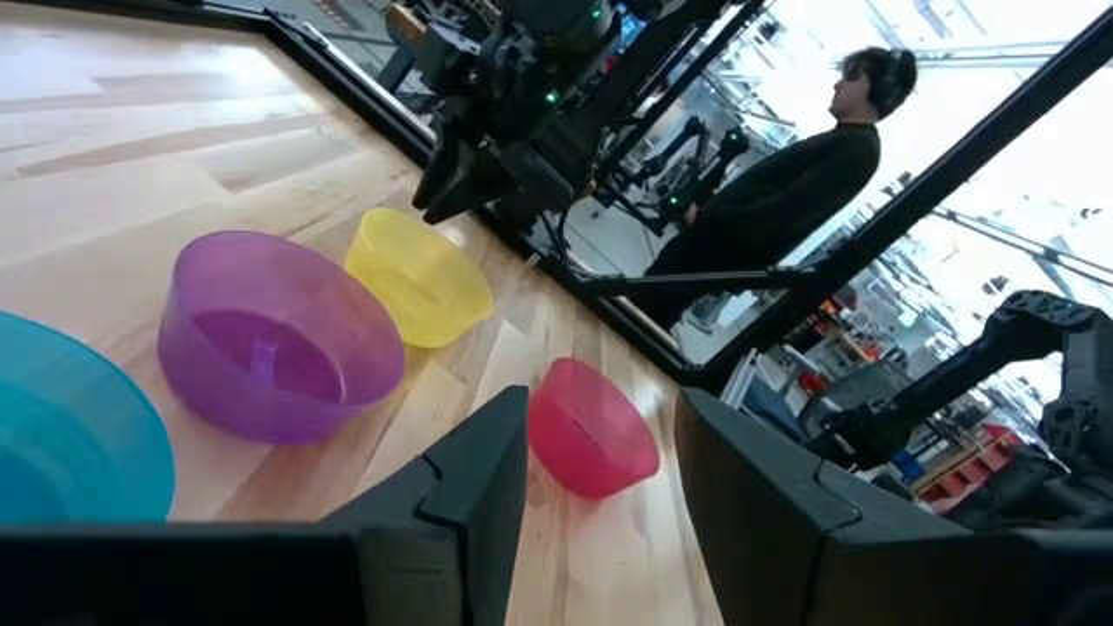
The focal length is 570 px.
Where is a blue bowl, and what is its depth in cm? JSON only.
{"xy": [87, 458], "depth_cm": 19.8}
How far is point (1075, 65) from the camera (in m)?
0.603
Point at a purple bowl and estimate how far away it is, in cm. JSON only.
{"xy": [280, 345], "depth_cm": 32.2}
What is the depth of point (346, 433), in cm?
31.1
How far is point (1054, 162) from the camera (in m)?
3.785
